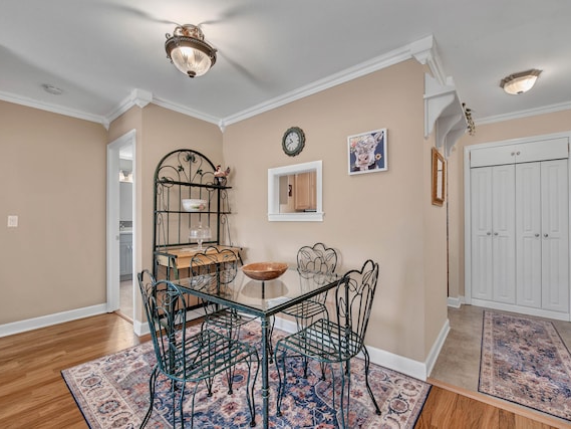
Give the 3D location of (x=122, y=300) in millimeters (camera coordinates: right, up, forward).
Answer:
(-2378, -1268, 4065)

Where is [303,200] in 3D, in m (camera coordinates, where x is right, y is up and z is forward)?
(0.29, 0.22, 4.23)

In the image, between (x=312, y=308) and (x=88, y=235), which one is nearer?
(x=312, y=308)

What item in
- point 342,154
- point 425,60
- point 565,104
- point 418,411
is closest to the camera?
point 418,411

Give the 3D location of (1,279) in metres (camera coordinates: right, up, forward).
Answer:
(-2.96, -0.68, 2.93)

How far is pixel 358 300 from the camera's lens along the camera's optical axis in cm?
234

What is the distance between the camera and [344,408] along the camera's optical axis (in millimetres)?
1707

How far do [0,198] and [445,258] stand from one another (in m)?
4.68

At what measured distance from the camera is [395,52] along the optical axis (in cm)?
209

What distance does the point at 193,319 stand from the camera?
3.18 m

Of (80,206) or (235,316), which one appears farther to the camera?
(80,206)

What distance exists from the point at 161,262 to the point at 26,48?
207 centimetres

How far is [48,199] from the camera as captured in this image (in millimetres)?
3218

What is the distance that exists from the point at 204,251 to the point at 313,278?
4.86ft

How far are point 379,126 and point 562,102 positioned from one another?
253cm

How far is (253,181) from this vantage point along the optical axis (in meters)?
3.28

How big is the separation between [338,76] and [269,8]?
0.94 meters

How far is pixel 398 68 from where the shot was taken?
2.12 m

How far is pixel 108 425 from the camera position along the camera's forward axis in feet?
5.28

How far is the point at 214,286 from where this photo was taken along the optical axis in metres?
1.90

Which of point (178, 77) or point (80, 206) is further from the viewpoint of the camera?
point (80, 206)

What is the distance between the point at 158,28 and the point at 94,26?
0.42 meters

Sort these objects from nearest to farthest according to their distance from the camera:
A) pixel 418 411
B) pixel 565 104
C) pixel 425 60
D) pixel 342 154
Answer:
pixel 418 411 < pixel 425 60 < pixel 342 154 < pixel 565 104
